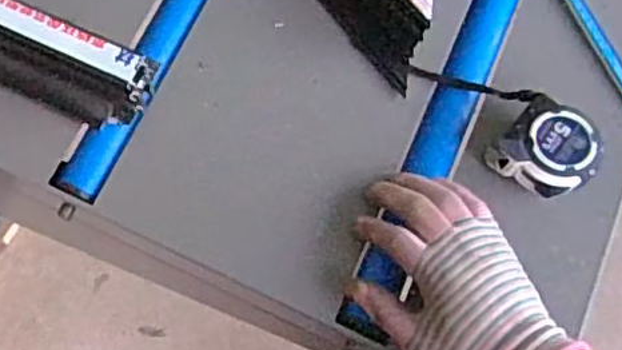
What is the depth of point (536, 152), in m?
0.576
